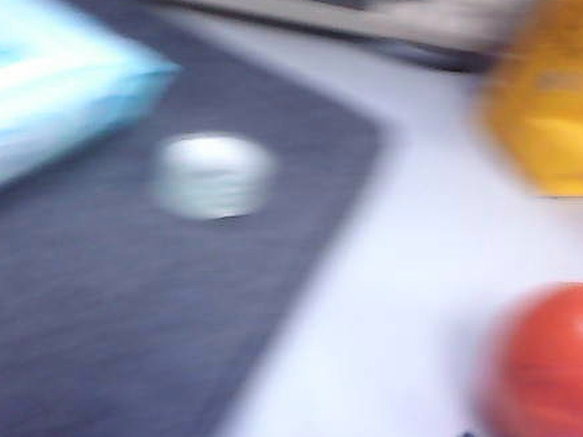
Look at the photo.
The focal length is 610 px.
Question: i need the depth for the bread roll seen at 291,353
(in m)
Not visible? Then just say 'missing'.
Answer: missing

Question: Depth estimate for the grey mat seen at 106,316, please. (in m)
Not visible? Then just say 'missing'.
Answer: 0.226

